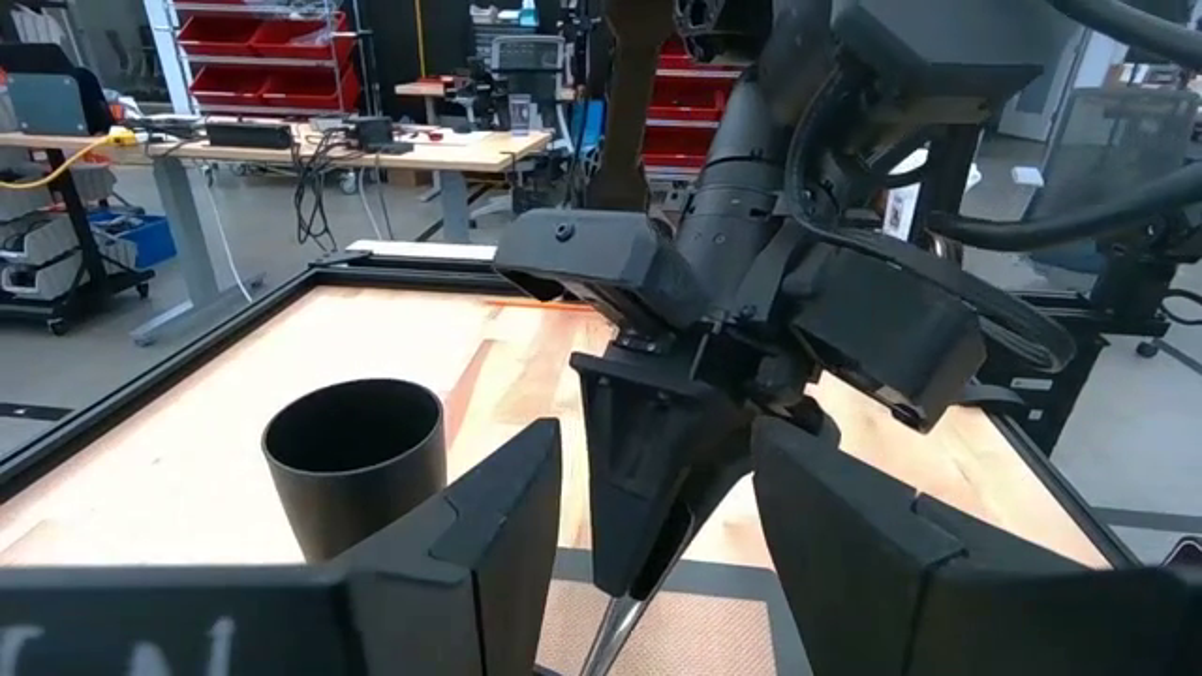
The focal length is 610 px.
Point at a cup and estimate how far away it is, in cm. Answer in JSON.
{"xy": [357, 451], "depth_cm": 31.0}
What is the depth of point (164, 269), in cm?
337.8
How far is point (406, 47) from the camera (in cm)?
467.8
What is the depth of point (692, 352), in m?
0.190
